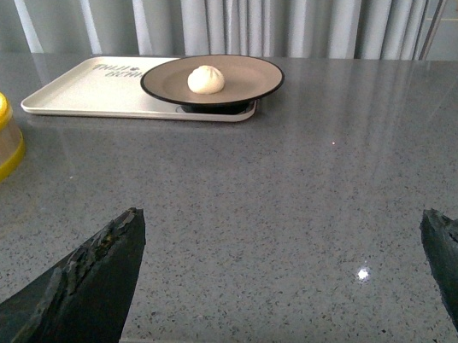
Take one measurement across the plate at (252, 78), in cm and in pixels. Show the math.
Actual span ~ 21.6 cm
Edges: (143, 88), (282, 74)
Span in pixels = sqrt((282 - 143)**2 + (88 - 74)**2) = 140 px
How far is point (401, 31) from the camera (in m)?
0.751
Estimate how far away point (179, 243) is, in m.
0.307
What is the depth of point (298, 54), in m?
0.801
